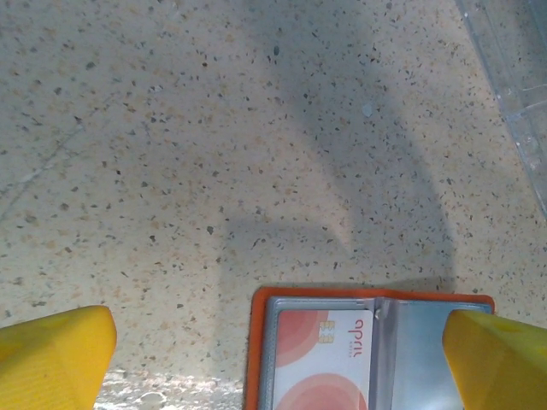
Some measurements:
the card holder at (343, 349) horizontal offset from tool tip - right by 3 centimeters
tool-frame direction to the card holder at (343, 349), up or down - down
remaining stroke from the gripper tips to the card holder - 5 centimeters
